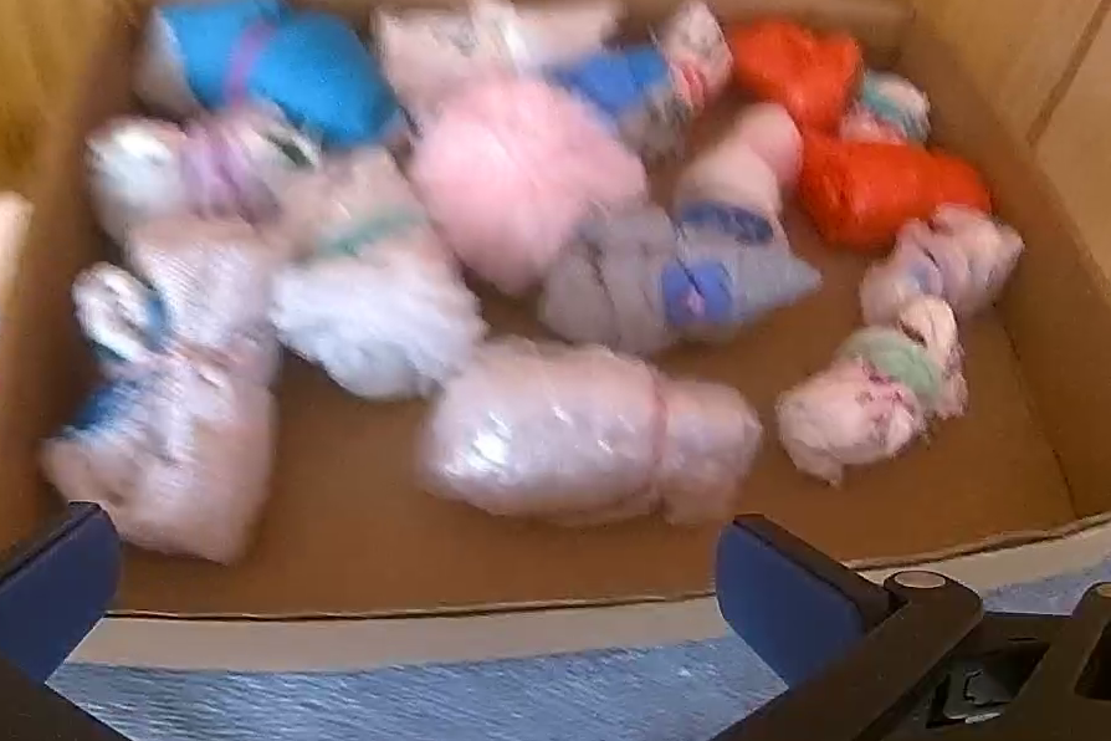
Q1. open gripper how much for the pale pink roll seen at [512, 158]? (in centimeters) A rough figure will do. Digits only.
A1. 5

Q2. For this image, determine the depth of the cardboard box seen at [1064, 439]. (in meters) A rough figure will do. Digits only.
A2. 0.25

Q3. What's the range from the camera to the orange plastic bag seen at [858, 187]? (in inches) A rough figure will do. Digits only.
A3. 11

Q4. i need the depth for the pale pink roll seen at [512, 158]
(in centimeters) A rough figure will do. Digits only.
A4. 25

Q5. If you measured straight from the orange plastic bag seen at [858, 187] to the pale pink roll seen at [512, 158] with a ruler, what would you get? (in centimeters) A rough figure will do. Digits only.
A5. 12

